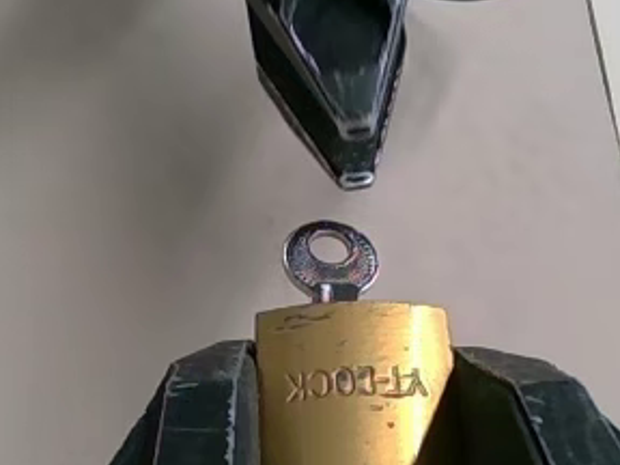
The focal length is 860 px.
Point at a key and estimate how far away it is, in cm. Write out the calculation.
Location: (332, 265)
Edge pixels: (283, 260), (377, 260)
Apparent span = 377 - 283 = 94 px
True span ~ 1.3 cm
Depth = focal length * true span / apparent span = 860 * 1.3 / 94 = 11.9 cm
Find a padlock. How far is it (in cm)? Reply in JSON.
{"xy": [351, 405], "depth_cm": 9.5}
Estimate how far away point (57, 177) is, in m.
0.201
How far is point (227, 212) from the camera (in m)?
0.226
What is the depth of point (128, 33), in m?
0.230
